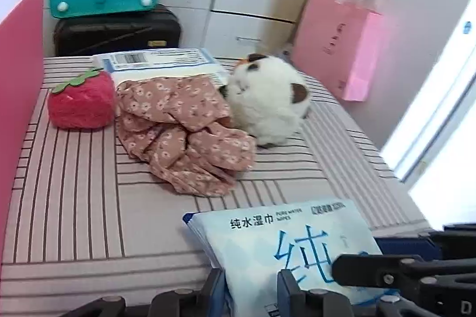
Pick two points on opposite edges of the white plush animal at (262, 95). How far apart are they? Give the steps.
Physical size: about 7.4 cm
Opposite edges: (231, 71), (301, 125)
Size in the image = sqrt((301 - 231)^2 + (125 - 71)^2) = 88 px
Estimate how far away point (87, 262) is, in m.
0.170
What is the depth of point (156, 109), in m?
0.206
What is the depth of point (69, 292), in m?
0.155
